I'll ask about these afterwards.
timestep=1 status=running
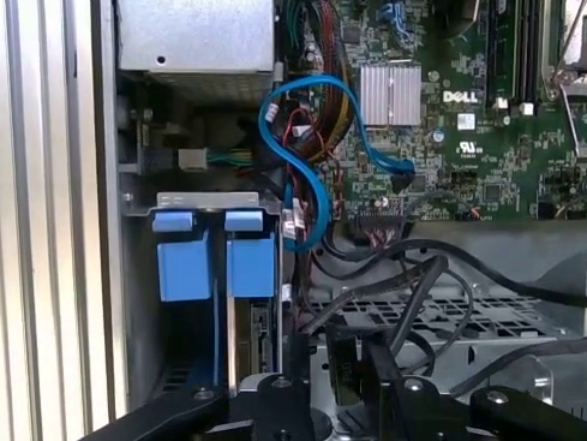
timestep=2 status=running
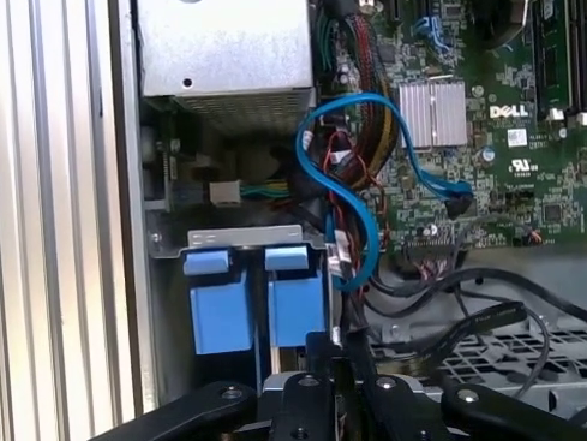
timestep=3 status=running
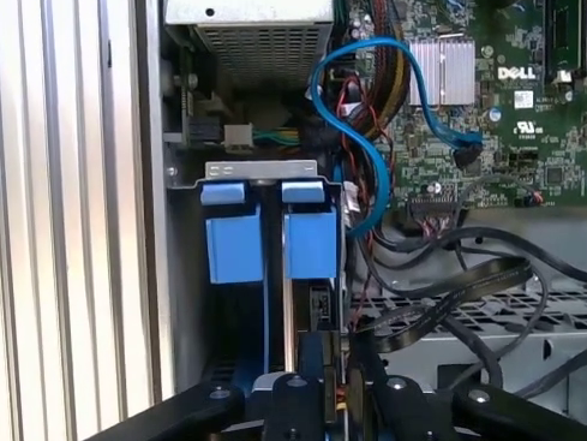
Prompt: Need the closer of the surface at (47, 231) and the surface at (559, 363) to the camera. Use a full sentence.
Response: Weighing the surface at (47, 231) against the surface at (559, 363) for camera distance, the nearer is the surface at (559, 363).

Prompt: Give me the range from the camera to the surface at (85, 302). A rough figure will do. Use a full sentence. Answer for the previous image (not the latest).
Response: The distance from the camera to the surface at (85, 302) is 0.33 metres.

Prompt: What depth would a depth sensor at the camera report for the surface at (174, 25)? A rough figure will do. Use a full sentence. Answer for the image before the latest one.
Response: The z-distance from the camera to the surface at (174, 25) is 0.17 metres.

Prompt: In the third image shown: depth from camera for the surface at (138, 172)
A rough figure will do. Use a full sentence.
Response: The surface at (138, 172) has a depth from the camera of 0.34 metres.

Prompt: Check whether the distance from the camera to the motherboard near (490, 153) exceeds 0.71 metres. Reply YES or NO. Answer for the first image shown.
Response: NO.

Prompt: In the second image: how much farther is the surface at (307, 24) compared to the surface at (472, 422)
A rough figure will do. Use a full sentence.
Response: The surface at (307, 24) is more remote from the camera than the surface at (472, 422) by 0.08 metres.

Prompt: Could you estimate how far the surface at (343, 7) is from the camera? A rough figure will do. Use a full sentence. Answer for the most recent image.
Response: The distance between the camera and the surface at (343, 7) comes out to 0.29 metres.

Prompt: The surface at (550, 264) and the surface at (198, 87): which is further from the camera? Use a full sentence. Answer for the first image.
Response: Comparing the surface at (198, 87) and the surface at (550, 264), the more distant object is the surface at (550, 264).

